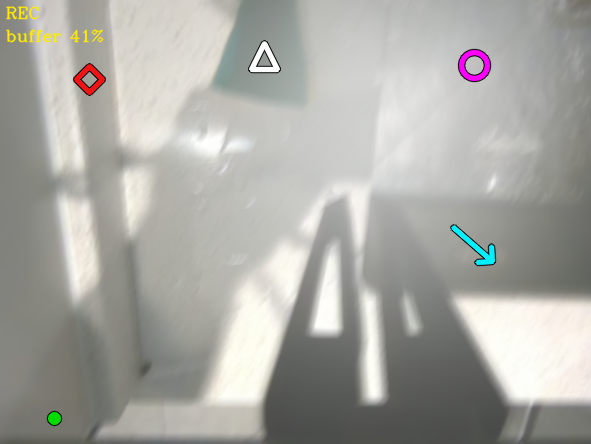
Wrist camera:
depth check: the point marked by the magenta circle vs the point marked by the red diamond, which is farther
The point marked by the magenta circle.

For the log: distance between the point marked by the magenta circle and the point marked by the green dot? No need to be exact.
19 inches.

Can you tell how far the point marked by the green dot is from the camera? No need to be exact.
9 inches.

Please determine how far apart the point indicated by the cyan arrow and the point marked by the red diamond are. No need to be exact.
13 inches.

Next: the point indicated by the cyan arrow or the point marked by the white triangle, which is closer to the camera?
The point marked by the white triangle.

